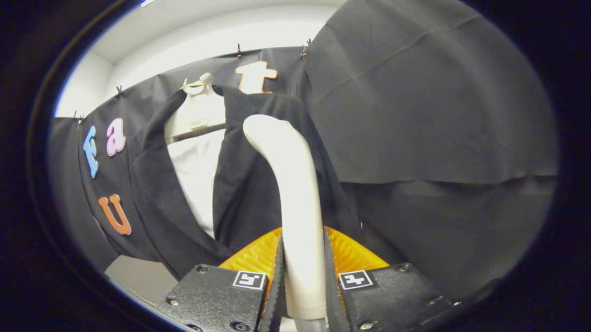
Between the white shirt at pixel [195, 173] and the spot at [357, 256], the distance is 27.1 centimeters.
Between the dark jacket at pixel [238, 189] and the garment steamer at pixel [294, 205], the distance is 16.2 centimeters.
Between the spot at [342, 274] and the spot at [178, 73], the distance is 107.0 centimeters.
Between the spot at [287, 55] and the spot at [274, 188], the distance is 89.9 centimeters.
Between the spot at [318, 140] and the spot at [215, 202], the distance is 23.0 centimeters.
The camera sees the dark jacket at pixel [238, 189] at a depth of 25.2 centimeters.
